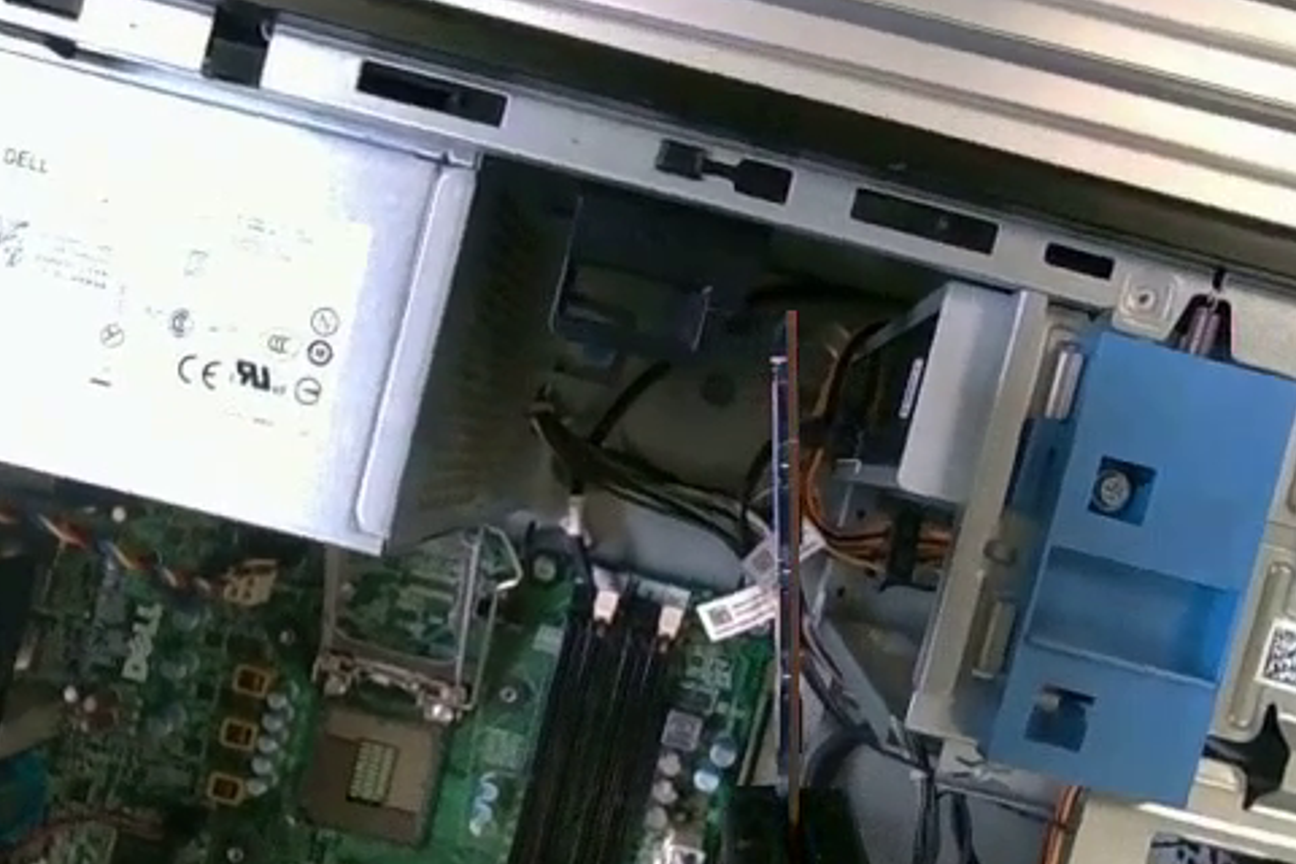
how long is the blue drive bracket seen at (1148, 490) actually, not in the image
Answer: approximately 8.1 cm
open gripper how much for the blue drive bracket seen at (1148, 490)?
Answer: approximately 4.0 cm
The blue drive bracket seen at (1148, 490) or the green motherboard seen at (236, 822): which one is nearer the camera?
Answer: the blue drive bracket
